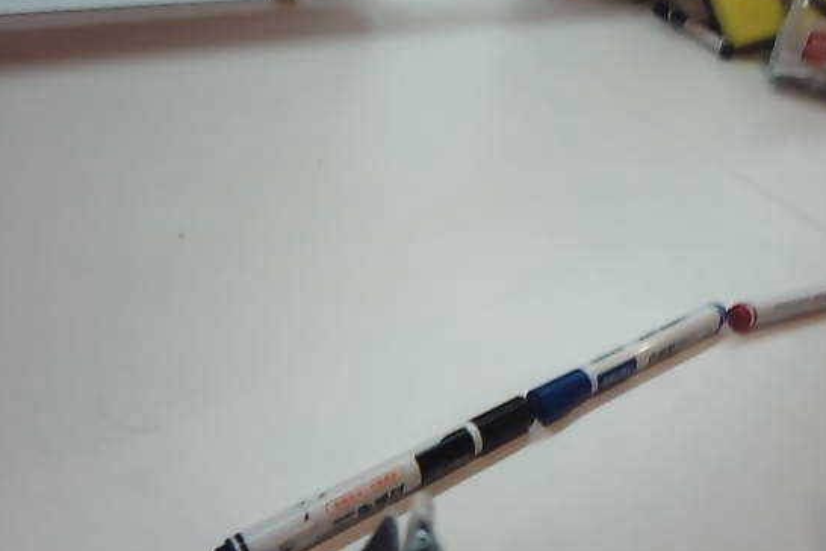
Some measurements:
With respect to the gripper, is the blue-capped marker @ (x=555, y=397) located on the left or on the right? Right
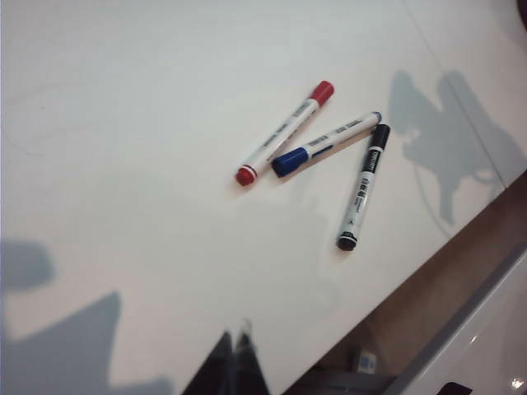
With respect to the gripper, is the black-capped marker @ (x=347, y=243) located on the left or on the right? Right
